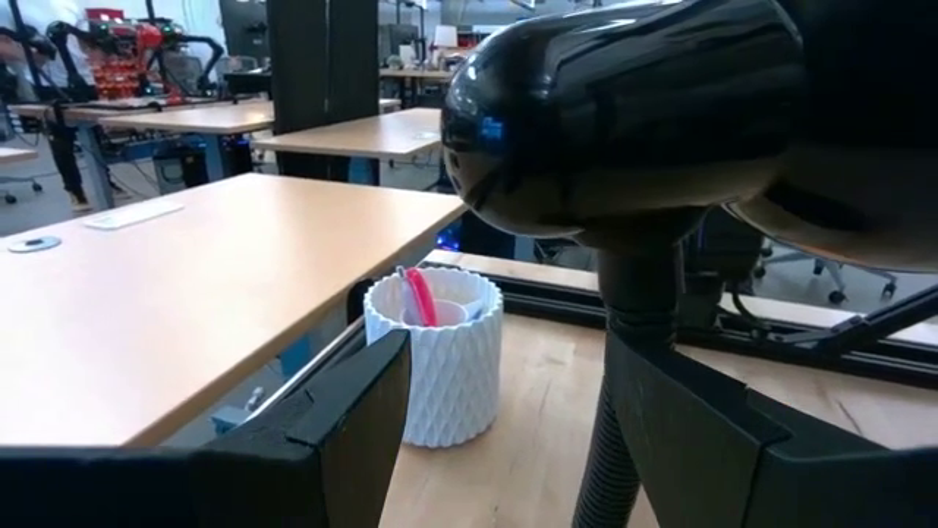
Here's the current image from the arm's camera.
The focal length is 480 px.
[request] How far is the cup near 437,360 beyond where the jaws currently end, along the gripper axis?
[reply] about 21.5 cm
[request] Which way should the end effector shift to line up with the cup near 437,360, left or right?
[reply] left
[request] Should the arm shift up or down, in the image from its camera, to be aimed at the cup near 437,360?
[reply] down
